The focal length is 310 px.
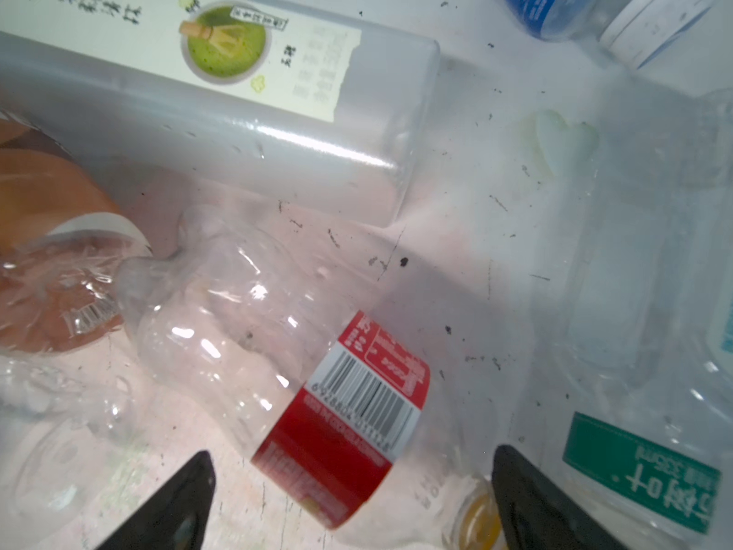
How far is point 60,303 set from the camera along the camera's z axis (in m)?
0.101

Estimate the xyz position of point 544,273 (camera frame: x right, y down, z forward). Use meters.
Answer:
(0.087, 0.000, 0.158)

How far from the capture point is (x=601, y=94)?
0.579ft

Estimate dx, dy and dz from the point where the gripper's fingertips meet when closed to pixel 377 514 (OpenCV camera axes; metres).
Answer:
(0.011, 0.046, 0.043)

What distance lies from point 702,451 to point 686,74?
18.1 cm

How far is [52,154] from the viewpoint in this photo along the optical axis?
0.111 metres

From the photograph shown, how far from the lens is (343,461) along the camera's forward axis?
3.08 inches

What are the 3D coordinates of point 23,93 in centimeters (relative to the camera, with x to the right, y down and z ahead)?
(-13.9, -6.8, 12.1)

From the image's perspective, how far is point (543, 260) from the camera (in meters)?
0.159

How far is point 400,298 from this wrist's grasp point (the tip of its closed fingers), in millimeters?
77

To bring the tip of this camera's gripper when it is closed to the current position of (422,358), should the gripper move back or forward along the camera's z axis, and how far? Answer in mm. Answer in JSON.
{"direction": "forward", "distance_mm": 56}

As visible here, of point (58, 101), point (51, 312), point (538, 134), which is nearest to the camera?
point (51, 312)

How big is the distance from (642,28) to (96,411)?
287 millimetres

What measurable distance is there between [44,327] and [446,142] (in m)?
0.186

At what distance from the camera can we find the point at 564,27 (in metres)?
0.166

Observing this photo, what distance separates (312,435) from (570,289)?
14.2cm

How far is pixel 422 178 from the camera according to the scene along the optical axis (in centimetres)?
16.3

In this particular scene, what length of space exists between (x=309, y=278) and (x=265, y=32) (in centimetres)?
9.1

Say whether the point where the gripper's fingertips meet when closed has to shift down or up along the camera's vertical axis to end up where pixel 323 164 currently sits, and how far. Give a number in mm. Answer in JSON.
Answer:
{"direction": "up", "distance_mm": 92}

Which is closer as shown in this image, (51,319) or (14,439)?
(51,319)

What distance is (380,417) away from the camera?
8.4 centimetres

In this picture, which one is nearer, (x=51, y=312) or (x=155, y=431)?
(x=51, y=312)

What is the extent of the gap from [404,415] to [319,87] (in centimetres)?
10.0

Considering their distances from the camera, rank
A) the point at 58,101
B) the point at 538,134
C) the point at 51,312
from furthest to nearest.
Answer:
1. the point at 538,134
2. the point at 58,101
3. the point at 51,312

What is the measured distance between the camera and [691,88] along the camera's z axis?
7.07 inches

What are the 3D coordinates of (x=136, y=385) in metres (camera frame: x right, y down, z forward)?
(-0.109, 0.049, 0.139)

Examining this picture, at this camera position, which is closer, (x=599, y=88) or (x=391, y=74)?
(x=391, y=74)
